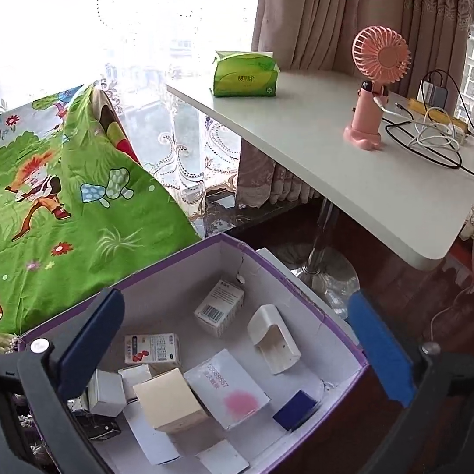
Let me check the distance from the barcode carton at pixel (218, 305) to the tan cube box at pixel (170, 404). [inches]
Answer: 6.3 in
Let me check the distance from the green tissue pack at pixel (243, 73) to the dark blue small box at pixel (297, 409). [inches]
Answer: 22.2 in
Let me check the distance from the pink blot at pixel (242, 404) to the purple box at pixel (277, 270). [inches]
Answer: 6.4 in
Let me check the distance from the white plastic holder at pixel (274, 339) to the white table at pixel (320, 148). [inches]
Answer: 10.3 in
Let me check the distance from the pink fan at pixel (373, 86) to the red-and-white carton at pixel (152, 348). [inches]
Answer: 18.3 in
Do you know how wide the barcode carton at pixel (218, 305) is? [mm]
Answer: 46 mm
